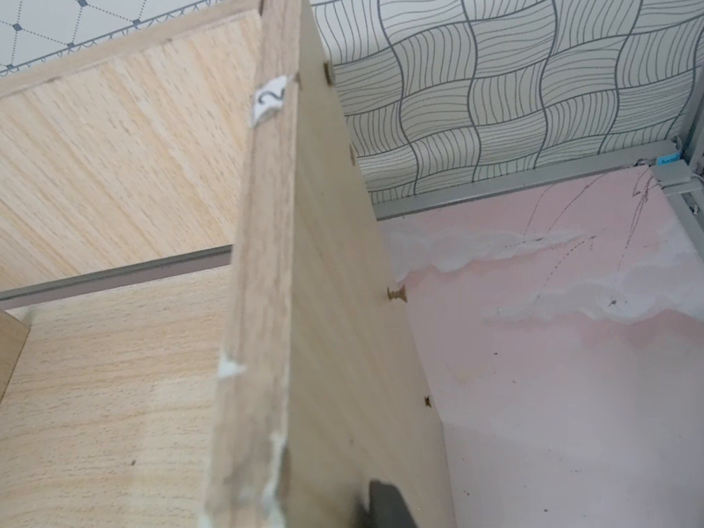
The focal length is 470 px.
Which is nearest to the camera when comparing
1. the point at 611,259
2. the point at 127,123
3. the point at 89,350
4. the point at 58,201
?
the point at 127,123

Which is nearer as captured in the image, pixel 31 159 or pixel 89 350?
pixel 31 159

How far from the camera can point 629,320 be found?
422 mm

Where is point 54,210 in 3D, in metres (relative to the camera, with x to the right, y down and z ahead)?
(-0.121, -0.020, 0.181)

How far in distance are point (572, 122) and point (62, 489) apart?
20.44 inches

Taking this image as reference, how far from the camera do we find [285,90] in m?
0.10

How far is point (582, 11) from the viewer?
0.41 metres

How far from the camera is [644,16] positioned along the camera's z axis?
16.53 inches

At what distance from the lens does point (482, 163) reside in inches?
21.24

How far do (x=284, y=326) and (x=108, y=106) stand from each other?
0.11 meters

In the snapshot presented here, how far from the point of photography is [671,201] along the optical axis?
0.49 meters

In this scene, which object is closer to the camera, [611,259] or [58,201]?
[58,201]

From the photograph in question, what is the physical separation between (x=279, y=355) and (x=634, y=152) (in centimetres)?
56.7

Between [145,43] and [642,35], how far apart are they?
45.9cm

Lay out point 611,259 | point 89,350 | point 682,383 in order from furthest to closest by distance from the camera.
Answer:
point 611,259 → point 682,383 → point 89,350

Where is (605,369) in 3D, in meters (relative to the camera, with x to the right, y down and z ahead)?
(0.206, 0.080, 0.406)

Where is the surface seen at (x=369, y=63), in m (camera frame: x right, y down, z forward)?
(0.015, -0.174, 0.434)

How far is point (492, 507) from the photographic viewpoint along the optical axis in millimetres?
373

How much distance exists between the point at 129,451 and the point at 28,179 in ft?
0.35

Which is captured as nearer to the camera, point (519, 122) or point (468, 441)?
point (468, 441)

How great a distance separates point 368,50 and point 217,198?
0.988 ft

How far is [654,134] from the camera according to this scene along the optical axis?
0.53m

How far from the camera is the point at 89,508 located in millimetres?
180
